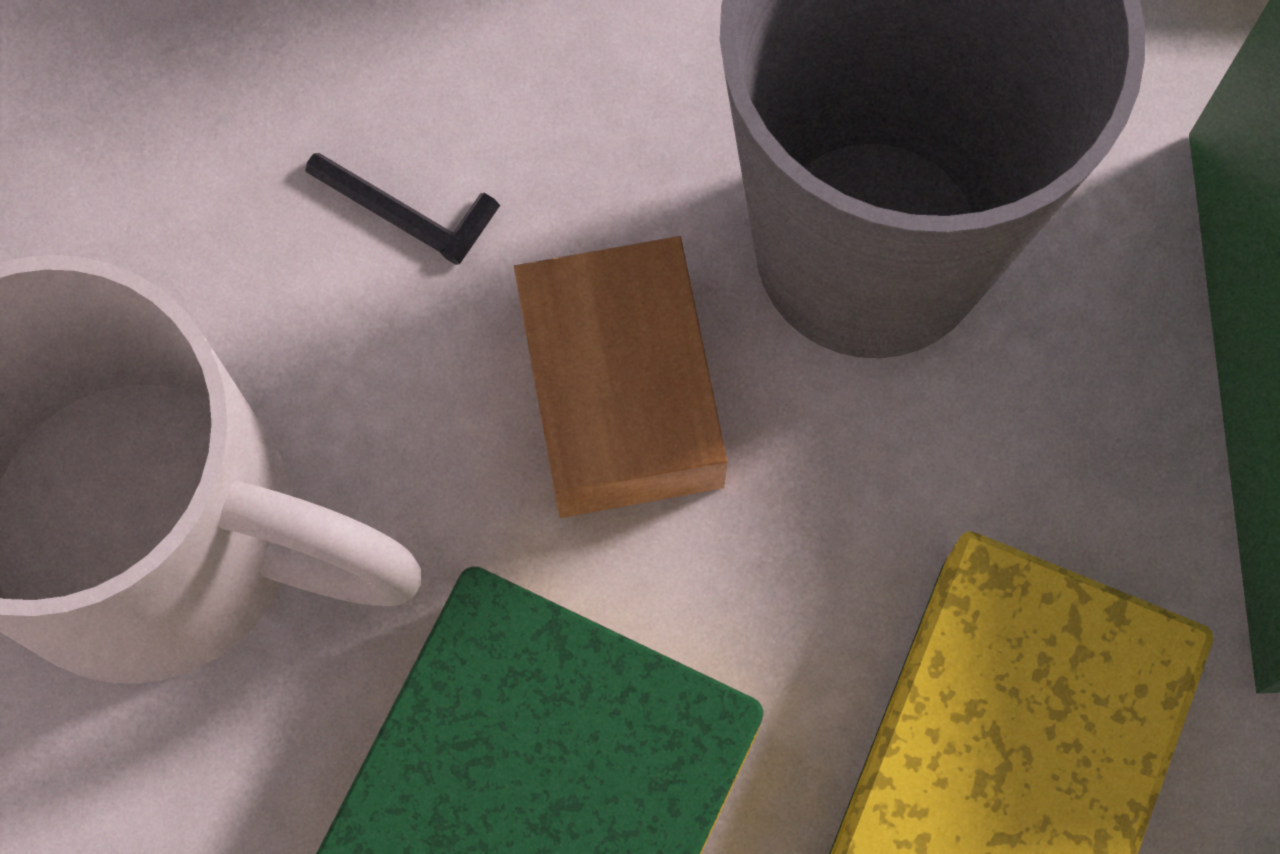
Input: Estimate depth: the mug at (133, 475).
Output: 48 centimeters.
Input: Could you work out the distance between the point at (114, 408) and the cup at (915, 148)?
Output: 20 centimeters.
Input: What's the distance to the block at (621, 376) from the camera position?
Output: 47 centimeters.
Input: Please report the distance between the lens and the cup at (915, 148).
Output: 50 centimeters.
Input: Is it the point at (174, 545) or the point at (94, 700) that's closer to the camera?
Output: The point at (174, 545).
